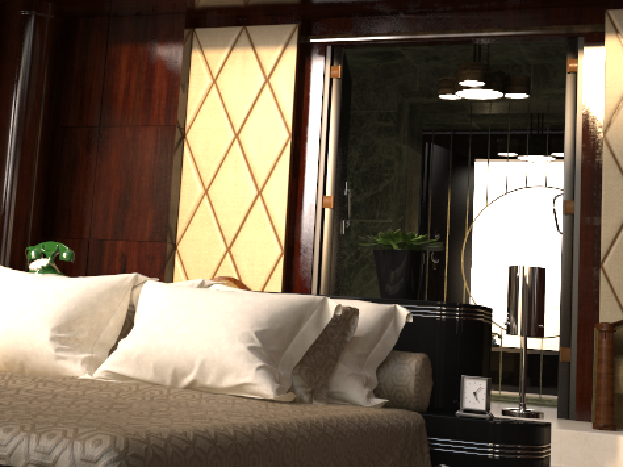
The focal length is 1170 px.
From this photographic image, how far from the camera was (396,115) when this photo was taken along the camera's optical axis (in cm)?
741

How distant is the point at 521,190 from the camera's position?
7.44 m

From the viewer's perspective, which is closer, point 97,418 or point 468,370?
point 97,418

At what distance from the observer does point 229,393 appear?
2688mm

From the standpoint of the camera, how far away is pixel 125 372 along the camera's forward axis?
8.97 ft

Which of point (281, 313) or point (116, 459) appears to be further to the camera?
point (281, 313)

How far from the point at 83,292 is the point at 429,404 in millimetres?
1010

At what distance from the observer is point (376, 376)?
311cm

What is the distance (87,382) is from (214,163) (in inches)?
140

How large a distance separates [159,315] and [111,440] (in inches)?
50.6

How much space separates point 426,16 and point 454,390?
302cm

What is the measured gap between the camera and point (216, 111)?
19.9 feet

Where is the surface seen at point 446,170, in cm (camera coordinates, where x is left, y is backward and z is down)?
(-86, -760, -41)

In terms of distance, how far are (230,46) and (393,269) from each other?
293 cm

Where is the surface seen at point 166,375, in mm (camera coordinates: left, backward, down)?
(338, -2713, 329)

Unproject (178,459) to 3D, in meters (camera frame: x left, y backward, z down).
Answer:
(0.18, -1.61, 0.31)

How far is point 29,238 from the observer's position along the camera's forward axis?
19.4 ft

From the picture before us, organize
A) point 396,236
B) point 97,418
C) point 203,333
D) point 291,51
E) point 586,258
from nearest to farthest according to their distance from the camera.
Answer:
point 97,418 < point 203,333 < point 396,236 < point 586,258 < point 291,51

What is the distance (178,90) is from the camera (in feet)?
19.8

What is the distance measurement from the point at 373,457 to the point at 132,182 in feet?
12.4

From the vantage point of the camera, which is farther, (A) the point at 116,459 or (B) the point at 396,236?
(B) the point at 396,236

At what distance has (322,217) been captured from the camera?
5.98 metres

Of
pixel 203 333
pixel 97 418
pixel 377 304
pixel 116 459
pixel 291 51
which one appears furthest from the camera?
pixel 291 51
